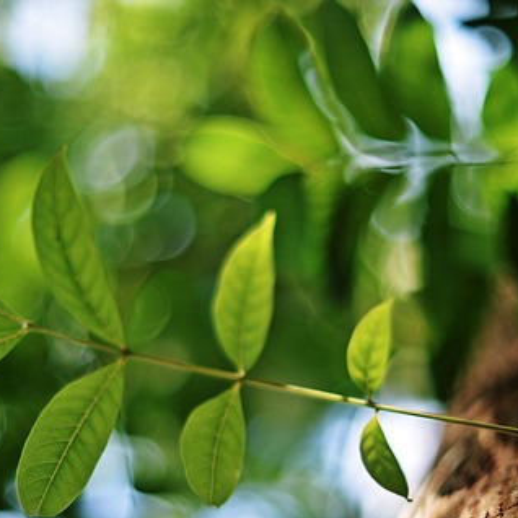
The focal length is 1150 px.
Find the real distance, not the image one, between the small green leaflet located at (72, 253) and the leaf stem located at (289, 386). Roughly 70 millimeters
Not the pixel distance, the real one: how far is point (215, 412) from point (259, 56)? Roughly 173 millimeters
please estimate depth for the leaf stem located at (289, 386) Roughly 310 millimeters
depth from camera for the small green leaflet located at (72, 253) Roughly 316 millimeters
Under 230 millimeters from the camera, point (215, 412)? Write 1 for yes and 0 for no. 0
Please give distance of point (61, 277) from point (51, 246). Roughly 9 millimeters
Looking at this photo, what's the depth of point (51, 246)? Roughly 316 millimeters
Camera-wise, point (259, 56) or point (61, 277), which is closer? Point (61, 277)
